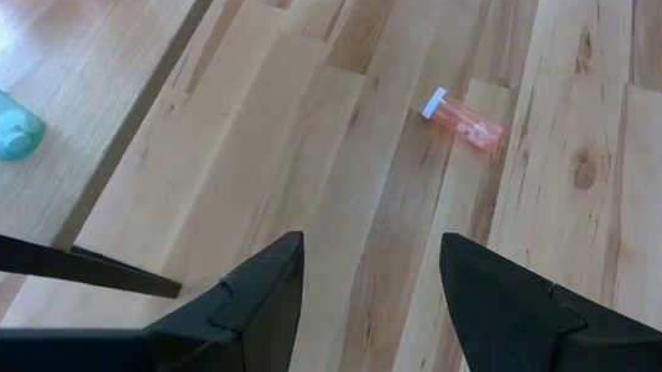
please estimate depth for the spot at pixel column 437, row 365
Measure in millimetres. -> 267
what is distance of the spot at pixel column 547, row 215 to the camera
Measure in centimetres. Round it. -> 30
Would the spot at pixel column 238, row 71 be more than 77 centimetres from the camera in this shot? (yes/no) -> No
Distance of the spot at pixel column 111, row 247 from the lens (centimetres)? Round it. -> 29
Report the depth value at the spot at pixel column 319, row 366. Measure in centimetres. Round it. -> 27
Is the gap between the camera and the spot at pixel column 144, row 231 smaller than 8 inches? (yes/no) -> No
